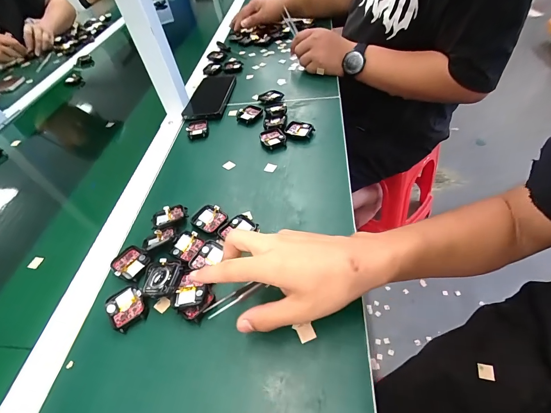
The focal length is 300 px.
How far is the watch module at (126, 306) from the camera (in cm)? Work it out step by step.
Edge pixels: (109, 318), (143, 297)
True span: about 4.4 cm
Apparent span = sqrt((143 - 109)^2 + (318 - 297)^2) = 40 px
Distance from the camera = focal length * true span / apparent span = 300 * 4.4 / 40 = 33.0 cm
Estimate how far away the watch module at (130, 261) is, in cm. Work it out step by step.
Edge pixels: (139, 248), (120, 278)
True span: about 4.3 cm
Apparent span = sqrt((139 - 120)^2 + (278 - 248)^2) = 36 px
Distance from the camera = focal length * true span / apparent span = 300 * 4.3 / 36 = 35.8 cm
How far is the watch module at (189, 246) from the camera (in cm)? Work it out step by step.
Edge pixels: (197, 232), (176, 258)
True span: about 4.1 cm
Apparent span = sqrt((197 - 176)^2 + (258 - 232)^2) = 33 px
Distance from the camera = focal length * true span / apparent span = 300 * 4.1 / 33 = 37.3 cm
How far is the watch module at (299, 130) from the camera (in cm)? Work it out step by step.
Edge pixels: (285, 128), (314, 131)
True span: about 4.9 cm
Apparent span = sqrt((314 - 285)^2 + (131 - 128)^2) = 29 px
Distance from the camera = focal length * true span / apparent span = 300 * 4.9 / 29 = 50.7 cm
